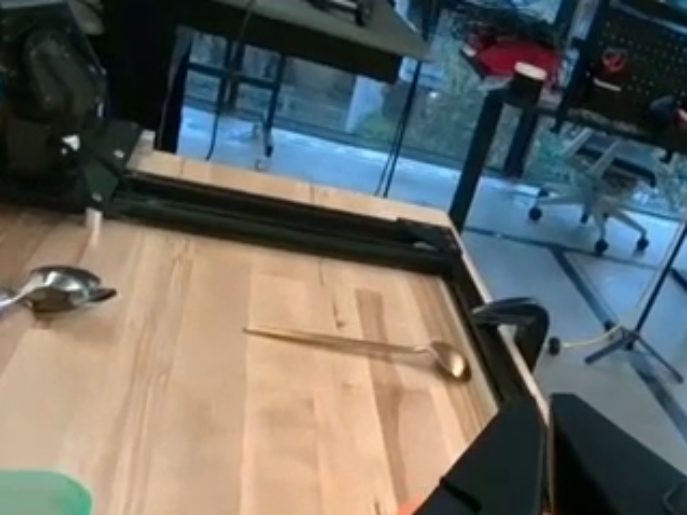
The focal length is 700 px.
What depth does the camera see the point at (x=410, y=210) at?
0.815 m
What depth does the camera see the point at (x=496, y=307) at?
0.604 m
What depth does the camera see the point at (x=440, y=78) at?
3.519 m
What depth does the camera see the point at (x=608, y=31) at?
2.073 m
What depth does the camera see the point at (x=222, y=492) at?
0.392 m
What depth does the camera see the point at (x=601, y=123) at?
2.228 m
